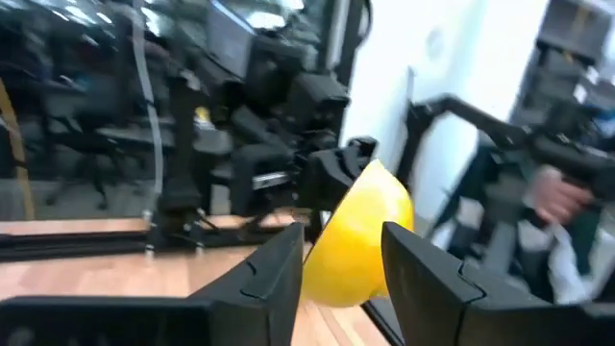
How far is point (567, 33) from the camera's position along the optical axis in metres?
2.69

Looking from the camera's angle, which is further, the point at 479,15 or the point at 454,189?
the point at 479,15

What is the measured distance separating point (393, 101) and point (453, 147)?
643 mm

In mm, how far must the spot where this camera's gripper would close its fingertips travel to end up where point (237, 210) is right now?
172

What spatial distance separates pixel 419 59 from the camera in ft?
8.59

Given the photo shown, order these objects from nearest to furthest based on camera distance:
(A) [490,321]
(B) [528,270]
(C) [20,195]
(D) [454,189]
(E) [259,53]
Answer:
1. (A) [490,321]
2. (E) [259,53]
3. (B) [528,270]
4. (D) [454,189]
5. (C) [20,195]

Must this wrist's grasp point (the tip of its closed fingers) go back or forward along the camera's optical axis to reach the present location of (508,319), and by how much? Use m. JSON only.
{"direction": "back", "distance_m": 0.065}

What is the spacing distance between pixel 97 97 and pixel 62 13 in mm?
584

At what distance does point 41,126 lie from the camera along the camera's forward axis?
2317 mm

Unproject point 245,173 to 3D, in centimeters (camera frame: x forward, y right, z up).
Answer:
(25.3, -5.3, 0.2)

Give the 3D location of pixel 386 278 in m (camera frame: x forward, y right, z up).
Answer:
(0.098, 0.024, -0.032)

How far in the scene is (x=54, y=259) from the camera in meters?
0.62

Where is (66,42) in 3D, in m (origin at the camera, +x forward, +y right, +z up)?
(2.225, -1.761, 0.966)

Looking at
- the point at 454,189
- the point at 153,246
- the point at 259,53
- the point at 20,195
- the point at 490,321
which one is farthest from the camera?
the point at 20,195

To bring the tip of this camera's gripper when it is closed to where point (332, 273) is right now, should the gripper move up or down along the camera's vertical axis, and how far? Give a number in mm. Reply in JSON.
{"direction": "down", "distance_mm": 39}

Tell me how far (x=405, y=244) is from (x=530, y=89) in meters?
3.50

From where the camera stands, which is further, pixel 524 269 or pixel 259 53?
pixel 524 269

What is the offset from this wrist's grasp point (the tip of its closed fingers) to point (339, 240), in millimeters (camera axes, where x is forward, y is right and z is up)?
(74, 7, -19)

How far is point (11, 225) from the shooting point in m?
0.68

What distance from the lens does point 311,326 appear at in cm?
57.5

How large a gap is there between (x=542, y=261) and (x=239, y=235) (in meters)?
1.30

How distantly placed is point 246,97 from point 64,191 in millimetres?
2866

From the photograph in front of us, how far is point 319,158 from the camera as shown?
0.28 m

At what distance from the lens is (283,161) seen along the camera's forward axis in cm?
27.2

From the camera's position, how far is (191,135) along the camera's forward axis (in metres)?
0.63

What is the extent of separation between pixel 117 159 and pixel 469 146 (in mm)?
2826

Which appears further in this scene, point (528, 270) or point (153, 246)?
point (528, 270)
